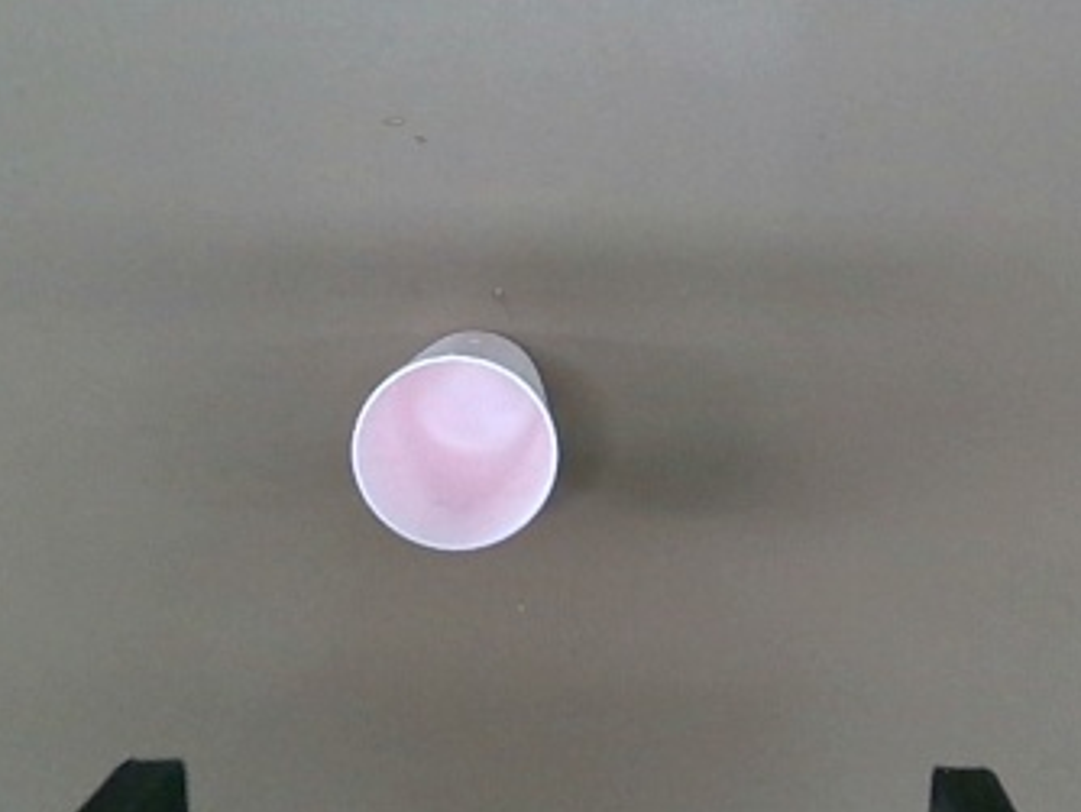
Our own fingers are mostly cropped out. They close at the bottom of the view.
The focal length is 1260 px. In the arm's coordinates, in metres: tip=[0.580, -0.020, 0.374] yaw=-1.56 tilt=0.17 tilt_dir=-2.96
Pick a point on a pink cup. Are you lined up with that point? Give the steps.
Pink cup: at (457, 448)
Spot straight below the gripper: (593, 241)
Gap right in the picture ≈ -0.060 m
Gap up in the picture ≈ -0.088 m
Picture right, in the arm's axes = (cos(yaw), sin(yaw)) = (cos(-1.56), sin(-1.56)) = (0.011, -1.000)
Picture up, in the arm's axes = (-sin(yaw), cos(yaw)) = (1.000, 0.011)
Move = gap right × picture right + gap up × picture up = -0.060 × (0.011, -1.000) + (-0.088) × (1.000, 0.011) = (-0.089, 0.059) m
New position = tip + move = (0.580, -0.020) + (-0.089, 0.059) = (0.491, 0.039) m
Distance to move = √((-0.089)² + 0.059²) = 0.107 m
Lined up (within 0.02 m)? 0.107 ≥ 0.02, so no
